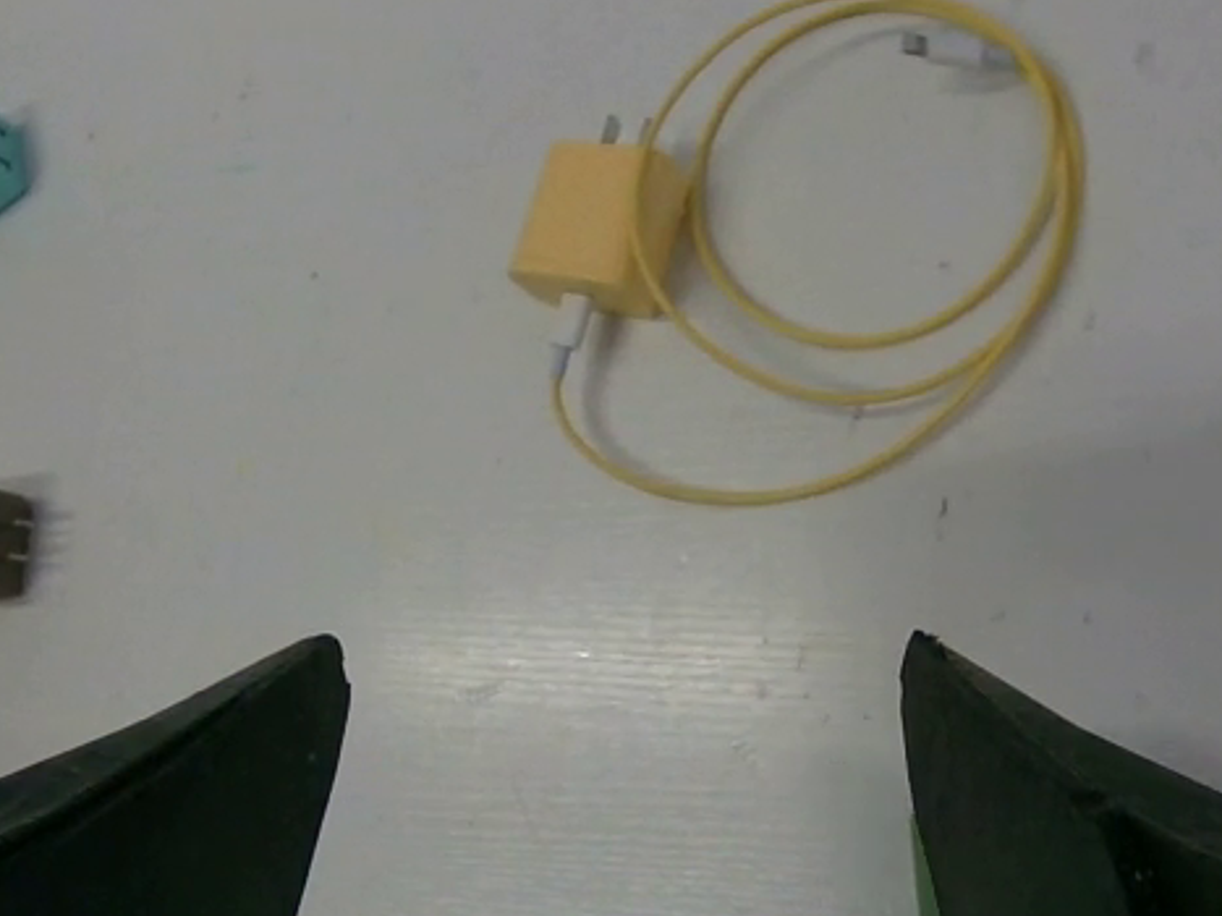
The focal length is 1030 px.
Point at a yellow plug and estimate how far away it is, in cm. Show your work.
Location: (576, 234)
Edges: (582, 297), (620, 145)
Size in the image = sqrt((620 - 582)^2 + (297 - 145)^2) = 157 px
Physical size ≈ 4.4 cm
Depth = focal length * physical size / size in the image = 1030 * 4.4 / 157 = 28.9 cm
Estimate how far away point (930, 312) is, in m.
0.277
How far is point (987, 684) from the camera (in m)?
0.121
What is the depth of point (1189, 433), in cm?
24.7
